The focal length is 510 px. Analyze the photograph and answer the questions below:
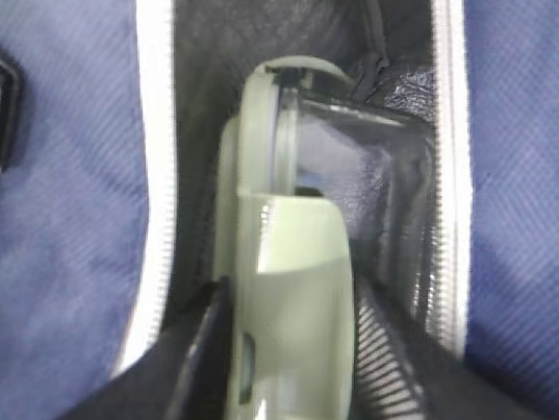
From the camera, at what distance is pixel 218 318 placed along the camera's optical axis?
0.316 feet

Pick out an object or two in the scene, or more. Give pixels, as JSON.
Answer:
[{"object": "lunch box", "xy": [281, 264]}]

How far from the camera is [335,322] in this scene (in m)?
0.101

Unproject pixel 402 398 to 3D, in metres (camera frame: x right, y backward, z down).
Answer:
(0.018, -0.074, 0.027)

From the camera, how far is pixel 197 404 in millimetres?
71

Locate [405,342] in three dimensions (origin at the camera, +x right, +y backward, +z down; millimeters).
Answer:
(21, -87, 22)

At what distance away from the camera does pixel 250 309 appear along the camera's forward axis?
9.9cm

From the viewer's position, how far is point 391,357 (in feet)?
0.276

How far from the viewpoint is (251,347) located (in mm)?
99

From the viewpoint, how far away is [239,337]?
102mm

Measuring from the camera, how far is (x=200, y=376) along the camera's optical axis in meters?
0.082
